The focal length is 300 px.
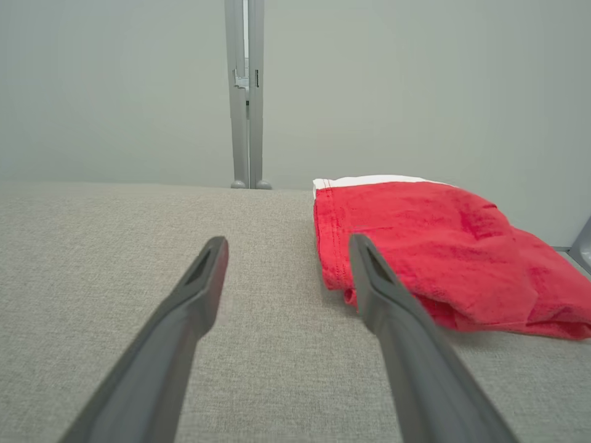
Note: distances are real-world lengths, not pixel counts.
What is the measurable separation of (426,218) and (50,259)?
358 millimetres

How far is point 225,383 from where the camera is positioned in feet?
0.65

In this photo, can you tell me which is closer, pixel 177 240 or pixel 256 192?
pixel 177 240

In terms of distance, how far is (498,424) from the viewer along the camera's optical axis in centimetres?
5.3

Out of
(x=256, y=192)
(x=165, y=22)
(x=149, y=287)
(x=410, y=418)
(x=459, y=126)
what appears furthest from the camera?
(x=459, y=126)

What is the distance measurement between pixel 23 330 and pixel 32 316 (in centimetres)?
1.3

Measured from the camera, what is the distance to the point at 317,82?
676 millimetres

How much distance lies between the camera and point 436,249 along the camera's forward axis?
9.29 inches

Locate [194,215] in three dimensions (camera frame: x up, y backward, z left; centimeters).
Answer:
(0.7, -37.4, 12.6)

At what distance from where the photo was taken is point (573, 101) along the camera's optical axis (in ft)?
2.29

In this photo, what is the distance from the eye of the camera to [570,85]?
26.82 inches

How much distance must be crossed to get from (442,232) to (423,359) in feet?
0.72

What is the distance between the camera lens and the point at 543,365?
0.23 m

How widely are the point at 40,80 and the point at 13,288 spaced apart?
2.148ft

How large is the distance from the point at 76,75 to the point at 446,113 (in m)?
0.85

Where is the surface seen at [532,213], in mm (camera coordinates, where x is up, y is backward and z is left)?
(22, -840, -639)

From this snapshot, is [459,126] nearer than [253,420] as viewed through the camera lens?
No

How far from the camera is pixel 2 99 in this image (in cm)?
66.7

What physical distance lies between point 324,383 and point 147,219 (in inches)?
10.65

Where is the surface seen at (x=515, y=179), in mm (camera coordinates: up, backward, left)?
(107, -792, -560)

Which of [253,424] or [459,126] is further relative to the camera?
[459,126]

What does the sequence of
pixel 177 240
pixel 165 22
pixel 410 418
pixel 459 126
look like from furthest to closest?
1. pixel 459 126
2. pixel 165 22
3. pixel 177 240
4. pixel 410 418

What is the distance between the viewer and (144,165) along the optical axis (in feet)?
2.49
